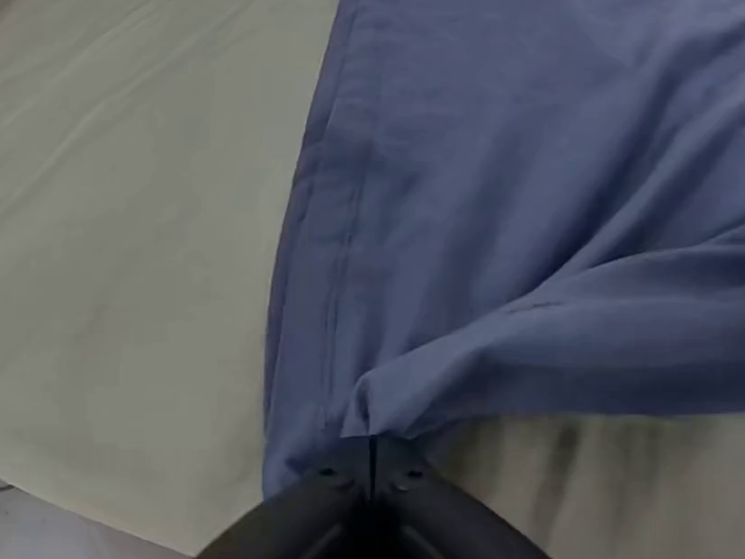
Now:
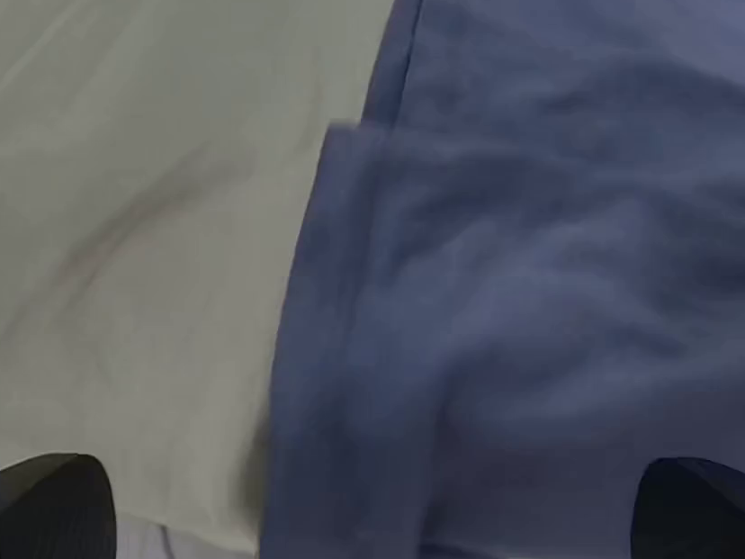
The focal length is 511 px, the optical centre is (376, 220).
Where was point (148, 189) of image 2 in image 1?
[160, 236]
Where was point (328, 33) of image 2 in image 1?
[316, 103]
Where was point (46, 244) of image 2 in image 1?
[74, 283]
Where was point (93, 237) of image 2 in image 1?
[112, 275]
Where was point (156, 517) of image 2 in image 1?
[142, 505]
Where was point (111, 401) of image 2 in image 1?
[115, 404]
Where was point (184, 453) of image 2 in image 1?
[171, 447]
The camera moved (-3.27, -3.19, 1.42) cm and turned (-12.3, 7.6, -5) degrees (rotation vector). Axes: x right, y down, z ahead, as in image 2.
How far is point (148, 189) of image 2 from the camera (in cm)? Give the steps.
In image 1: (160, 236)
Lens distortion: too large to triangulate
Estimated depth ≈ 16.3 cm
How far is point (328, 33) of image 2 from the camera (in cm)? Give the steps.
In image 1: (316, 103)
Lens distortion: too large to triangulate
Estimated depth ≈ 20.4 cm
